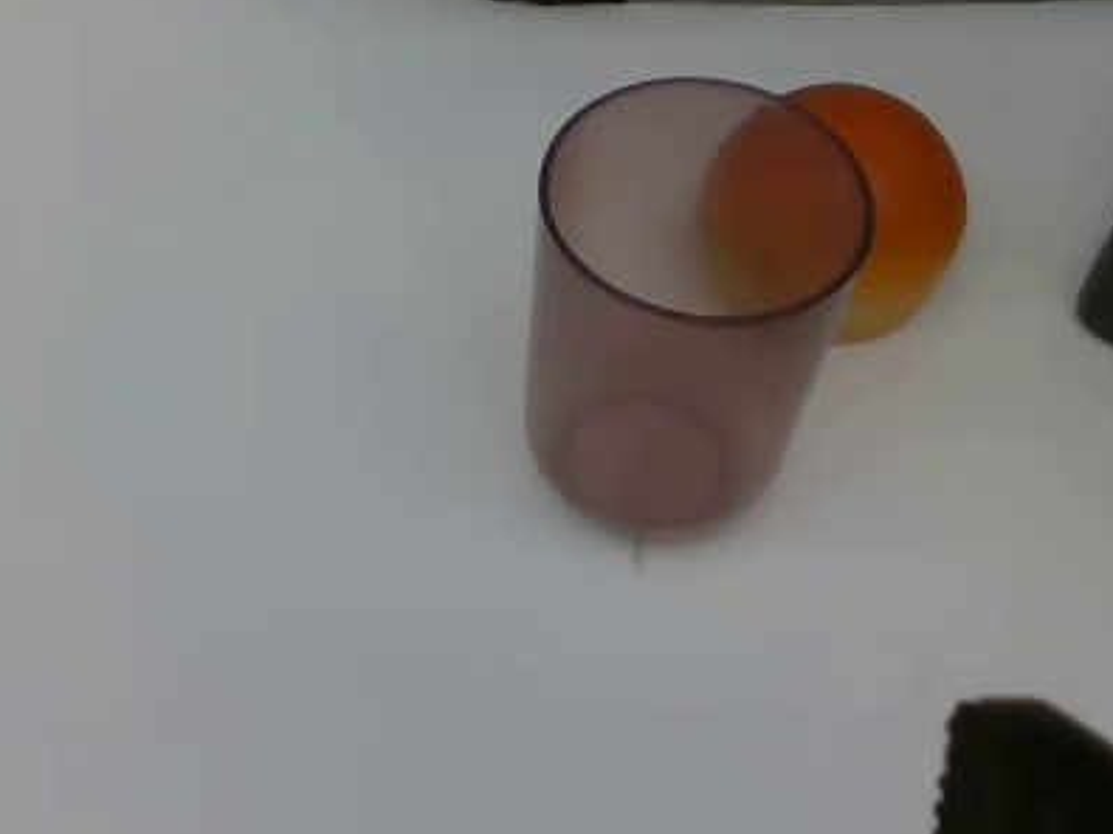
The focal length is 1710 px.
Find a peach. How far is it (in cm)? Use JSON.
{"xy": [897, 198], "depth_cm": 43.9}
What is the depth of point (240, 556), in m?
0.427
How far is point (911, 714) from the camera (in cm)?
40.0
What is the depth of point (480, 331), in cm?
46.6
